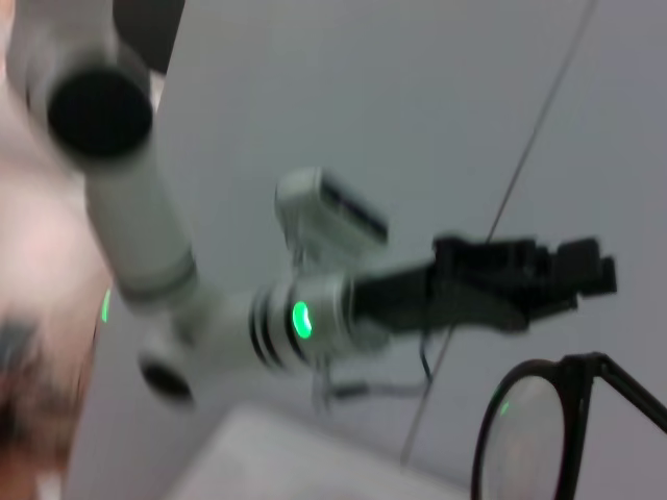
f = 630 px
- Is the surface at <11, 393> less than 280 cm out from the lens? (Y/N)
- Y
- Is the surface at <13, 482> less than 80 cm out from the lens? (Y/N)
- N
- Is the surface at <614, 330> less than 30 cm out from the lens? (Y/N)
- N
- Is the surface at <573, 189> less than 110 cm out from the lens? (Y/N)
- Y
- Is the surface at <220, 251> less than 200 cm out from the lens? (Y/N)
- Y
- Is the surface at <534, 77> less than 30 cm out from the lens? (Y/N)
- N
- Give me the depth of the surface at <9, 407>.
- 174 cm
